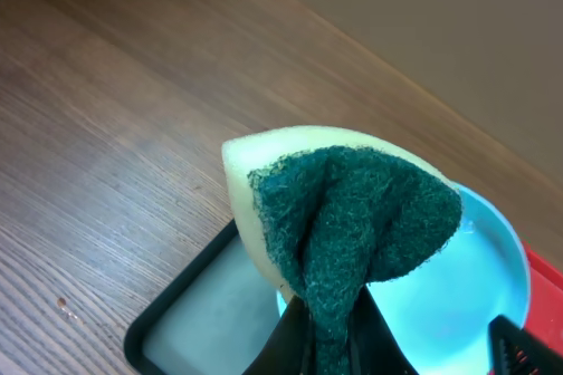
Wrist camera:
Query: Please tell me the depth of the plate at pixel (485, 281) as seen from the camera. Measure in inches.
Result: Roughly 10.9 inches
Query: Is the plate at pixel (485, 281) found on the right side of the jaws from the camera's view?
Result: Yes
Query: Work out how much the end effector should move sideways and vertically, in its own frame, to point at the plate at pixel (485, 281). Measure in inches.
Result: 4.6 inches right, 4.8 inches down
